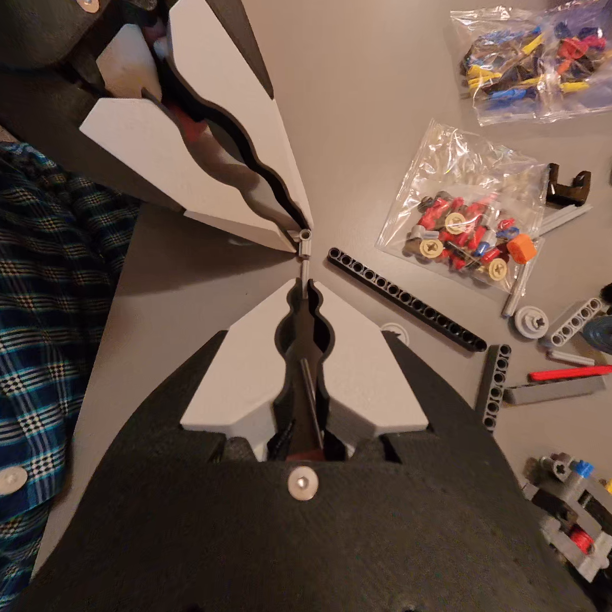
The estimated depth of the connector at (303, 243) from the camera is 15.3 cm.
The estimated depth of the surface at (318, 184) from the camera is 16.8 cm.
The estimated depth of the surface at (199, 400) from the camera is 6.9 cm.
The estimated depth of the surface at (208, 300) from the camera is 15.4 cm.
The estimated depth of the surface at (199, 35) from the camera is 9.5 cm.
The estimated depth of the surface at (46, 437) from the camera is 12.2 cm.
